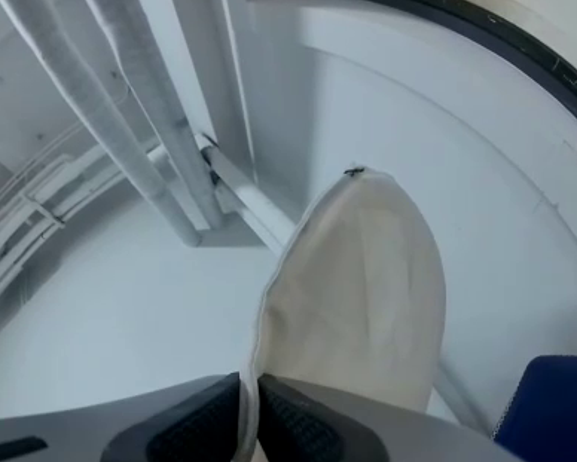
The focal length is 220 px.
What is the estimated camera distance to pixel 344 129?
1.898ft

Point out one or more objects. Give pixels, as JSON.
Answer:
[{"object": "cushion", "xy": [362, 274]}]

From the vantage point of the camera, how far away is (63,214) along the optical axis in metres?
1.059

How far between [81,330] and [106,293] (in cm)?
31.2

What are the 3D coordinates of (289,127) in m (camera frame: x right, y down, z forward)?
(0.008, -0.359, 0.750)

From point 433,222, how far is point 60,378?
2.046 metres

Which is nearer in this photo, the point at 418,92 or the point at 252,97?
the point at 418,92

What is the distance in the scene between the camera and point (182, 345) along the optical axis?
3.236 feet

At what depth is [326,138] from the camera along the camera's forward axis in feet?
2.136

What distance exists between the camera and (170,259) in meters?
1.236

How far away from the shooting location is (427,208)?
19.90 inches

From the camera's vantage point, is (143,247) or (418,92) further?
(143,247)

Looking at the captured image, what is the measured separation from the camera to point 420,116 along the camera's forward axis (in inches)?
15.66

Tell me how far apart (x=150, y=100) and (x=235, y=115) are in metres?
0.400

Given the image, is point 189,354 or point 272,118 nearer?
point 272,118

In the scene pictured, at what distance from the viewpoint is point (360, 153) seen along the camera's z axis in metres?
0.585

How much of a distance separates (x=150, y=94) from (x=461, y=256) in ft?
3.281

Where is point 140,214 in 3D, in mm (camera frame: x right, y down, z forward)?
(-1055, -147, 1396)
